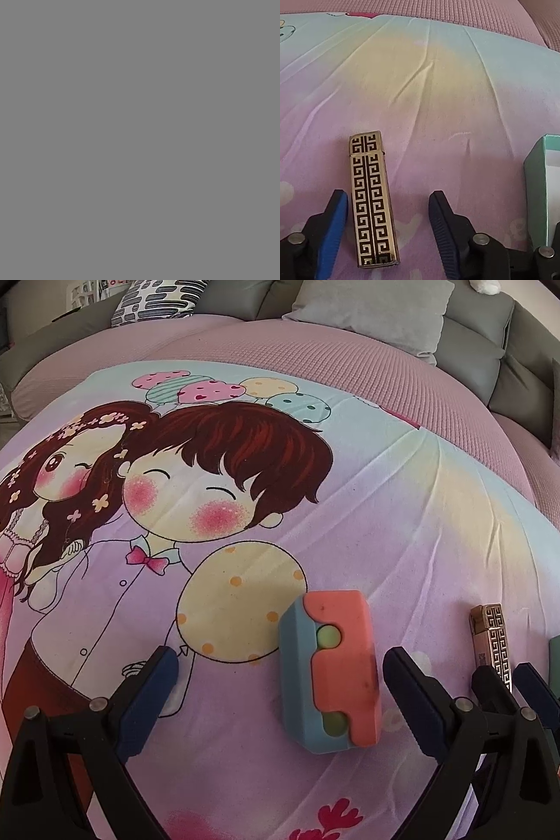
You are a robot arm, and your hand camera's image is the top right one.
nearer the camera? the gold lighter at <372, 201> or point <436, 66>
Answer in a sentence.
Of the gold lighter at <372, 201> and point <436, 66>, the one in front from the camera's view is the gold lighter at <372, 201>.
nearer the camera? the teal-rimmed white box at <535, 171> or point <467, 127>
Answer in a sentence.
Of the teal-rimmed white box at <535, 171> and point <467, 127>, the one in front from the camera's view is the teal-rimmed white box at <535, 171>.
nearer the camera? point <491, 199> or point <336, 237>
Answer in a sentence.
Of point <491, 199> and point <336, 237>, the one in front from the camera's view is point <336, 237>.
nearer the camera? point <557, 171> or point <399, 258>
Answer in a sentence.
Of point <557, 171> and point <399, 258>, the one in front from the camera's view is point <399, 258>.
